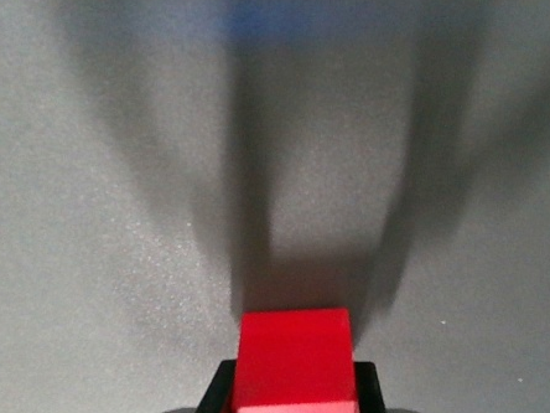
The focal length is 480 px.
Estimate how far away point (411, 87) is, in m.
0.114
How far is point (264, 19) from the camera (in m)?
0.102
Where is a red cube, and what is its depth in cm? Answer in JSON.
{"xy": [294, 383], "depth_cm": 13.4}
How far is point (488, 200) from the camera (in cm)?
13.7
